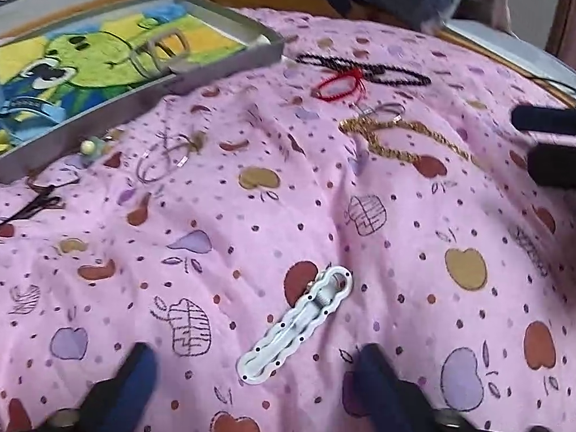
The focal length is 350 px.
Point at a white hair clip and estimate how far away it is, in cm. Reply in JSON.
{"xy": [296, 323], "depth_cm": 13.0}
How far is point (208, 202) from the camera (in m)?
0.157
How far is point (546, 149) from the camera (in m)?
0.097
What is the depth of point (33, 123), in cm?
24.8
